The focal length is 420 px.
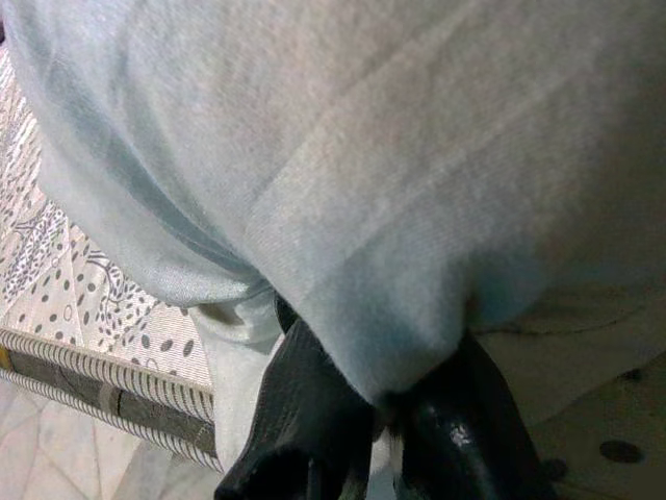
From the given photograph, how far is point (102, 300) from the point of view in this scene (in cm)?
23.6

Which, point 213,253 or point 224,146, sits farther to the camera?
point 213,253

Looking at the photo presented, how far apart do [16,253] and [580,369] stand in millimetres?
376

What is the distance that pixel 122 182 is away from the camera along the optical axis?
86 millimetres

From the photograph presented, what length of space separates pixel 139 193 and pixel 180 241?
21 mm

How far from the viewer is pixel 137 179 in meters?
0.08

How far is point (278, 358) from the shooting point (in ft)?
0.22

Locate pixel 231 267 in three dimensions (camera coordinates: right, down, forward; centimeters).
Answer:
(-2.5, 0.5, 10.4)

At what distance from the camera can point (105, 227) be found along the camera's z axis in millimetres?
120

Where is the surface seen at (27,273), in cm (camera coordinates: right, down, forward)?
(-21.7, 1.9, 30.1)

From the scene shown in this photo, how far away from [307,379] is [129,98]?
0.05 m

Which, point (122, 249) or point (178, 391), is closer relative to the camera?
point (122, 249)

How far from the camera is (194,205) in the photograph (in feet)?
0.23

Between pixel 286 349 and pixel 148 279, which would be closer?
pixel 286 349

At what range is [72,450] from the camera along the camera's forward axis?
876 mm

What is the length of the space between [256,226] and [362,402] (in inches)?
1.17

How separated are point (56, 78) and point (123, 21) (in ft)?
0.07

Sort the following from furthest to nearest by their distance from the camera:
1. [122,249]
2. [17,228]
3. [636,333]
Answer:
[17,228]
[122,249]
[636,333]

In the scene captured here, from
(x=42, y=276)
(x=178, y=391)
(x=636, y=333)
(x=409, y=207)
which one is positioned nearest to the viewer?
(x=409, y=207)

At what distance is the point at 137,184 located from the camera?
0.272ft

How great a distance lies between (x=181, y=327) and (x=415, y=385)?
0.15 metres

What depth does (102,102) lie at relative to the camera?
0.230 ft

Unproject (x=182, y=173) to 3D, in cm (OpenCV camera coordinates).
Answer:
(-2.3, -1.1, 6.5)
